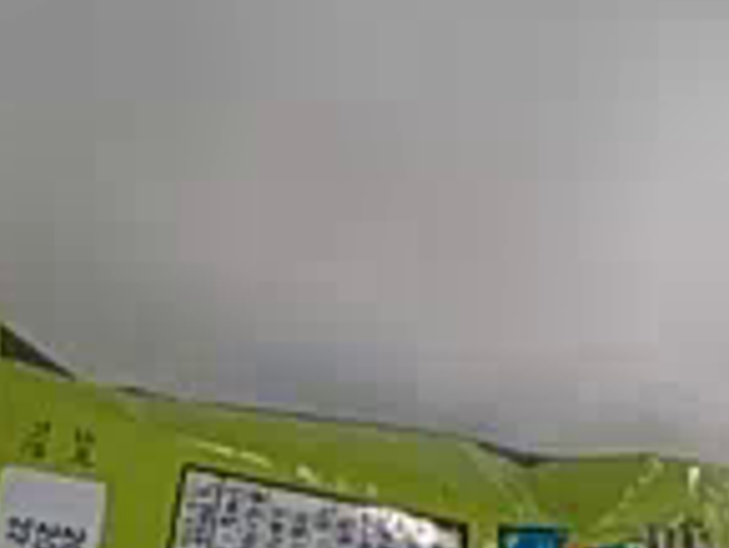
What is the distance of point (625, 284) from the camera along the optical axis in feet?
1.041

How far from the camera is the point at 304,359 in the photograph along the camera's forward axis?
273mm

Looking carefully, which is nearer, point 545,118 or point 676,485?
point 676,485

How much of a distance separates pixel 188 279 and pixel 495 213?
0.287 feet

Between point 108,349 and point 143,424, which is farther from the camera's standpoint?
point 108,349

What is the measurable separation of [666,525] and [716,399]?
0.067m

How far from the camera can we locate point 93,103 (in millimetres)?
258

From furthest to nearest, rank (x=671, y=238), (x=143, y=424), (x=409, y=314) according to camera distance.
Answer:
1. (x=671, y=238)
2. (x=409, y=314)
3. (x=143, y=424)

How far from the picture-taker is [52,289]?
247mm

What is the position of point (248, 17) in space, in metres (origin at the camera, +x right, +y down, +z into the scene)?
(-0.030, -0.064, 0.278)

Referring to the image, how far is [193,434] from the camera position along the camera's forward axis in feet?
0.659

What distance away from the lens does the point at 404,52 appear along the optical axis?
0.296 meters

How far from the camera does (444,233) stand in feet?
0.966

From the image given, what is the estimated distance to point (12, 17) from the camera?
25.1cm

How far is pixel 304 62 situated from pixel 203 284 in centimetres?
6.3

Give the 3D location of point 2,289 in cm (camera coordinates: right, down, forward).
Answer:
(-8.3, 0.3, 24.2)

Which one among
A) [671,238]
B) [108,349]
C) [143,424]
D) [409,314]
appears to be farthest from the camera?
[671,238]

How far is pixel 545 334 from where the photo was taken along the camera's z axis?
0.304m

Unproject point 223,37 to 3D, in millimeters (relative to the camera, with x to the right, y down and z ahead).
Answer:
(-36, -58, 274)

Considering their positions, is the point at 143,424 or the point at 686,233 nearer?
the point at 143,424

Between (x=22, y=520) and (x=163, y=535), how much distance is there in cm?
2.6

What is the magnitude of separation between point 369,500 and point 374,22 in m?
0.133

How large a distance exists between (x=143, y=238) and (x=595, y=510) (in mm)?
123
